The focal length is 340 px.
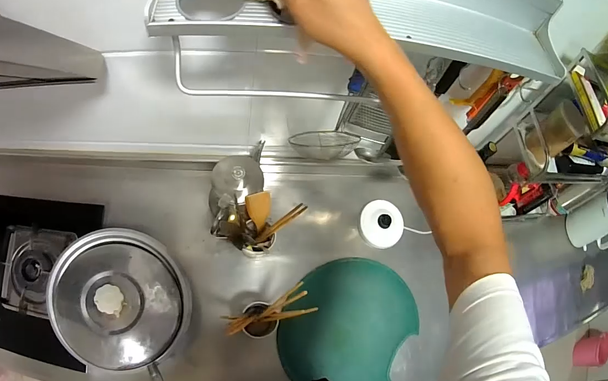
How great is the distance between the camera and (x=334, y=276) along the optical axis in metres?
0.795

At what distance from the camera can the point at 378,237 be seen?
0.851m

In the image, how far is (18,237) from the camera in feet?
2.043

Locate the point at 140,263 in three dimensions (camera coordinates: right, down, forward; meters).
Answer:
(-0.308, 0.148, 0.592)

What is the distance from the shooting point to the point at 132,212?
763mm

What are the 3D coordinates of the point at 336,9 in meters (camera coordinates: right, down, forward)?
(0.033, -0.148, 0.254)

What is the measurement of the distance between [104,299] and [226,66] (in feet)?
1.438

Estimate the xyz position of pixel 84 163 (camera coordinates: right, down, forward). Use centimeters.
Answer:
(-51.1, -5.8, 67.9)

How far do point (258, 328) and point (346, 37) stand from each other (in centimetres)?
66.9

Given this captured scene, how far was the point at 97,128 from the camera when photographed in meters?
0.597

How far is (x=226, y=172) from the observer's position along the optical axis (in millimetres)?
641

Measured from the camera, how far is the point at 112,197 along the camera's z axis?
0.738 metres

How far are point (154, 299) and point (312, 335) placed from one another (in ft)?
1.188

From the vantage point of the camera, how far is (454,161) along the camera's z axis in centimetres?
29.2

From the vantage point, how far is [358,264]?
820 mm
